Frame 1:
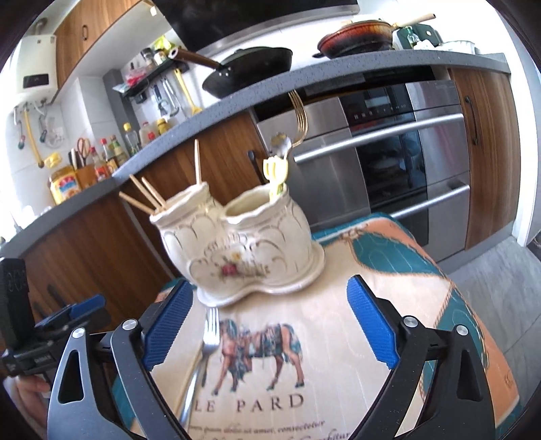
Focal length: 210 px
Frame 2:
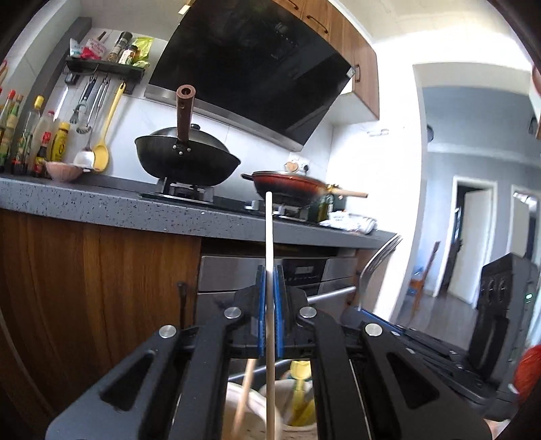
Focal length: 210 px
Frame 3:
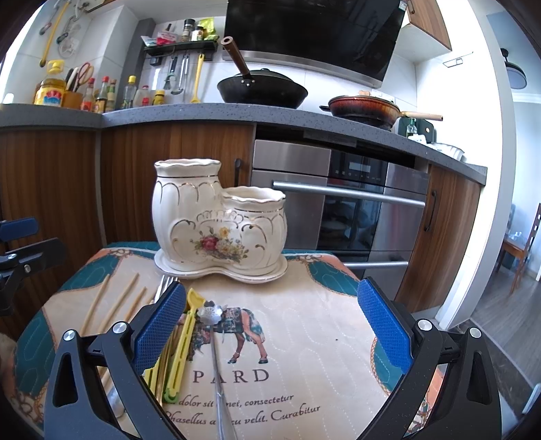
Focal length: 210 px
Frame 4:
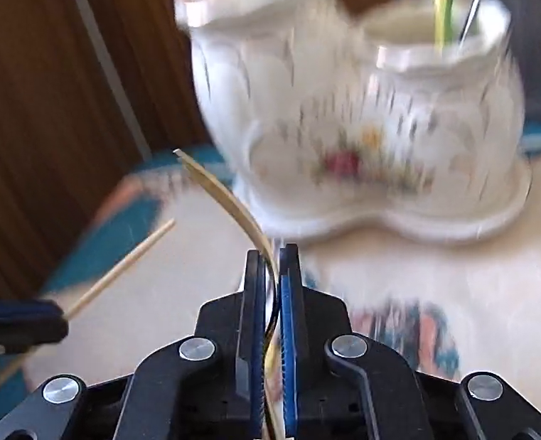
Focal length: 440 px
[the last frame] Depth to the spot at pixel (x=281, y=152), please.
About 213 mm
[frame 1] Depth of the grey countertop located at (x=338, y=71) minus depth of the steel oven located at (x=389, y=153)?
About -97 mm
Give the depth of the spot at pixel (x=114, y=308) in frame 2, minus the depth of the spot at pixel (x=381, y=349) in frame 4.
187 mm
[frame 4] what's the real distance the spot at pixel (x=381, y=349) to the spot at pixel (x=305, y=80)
About 141 mm
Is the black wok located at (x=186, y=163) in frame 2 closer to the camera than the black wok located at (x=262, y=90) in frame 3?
Yes
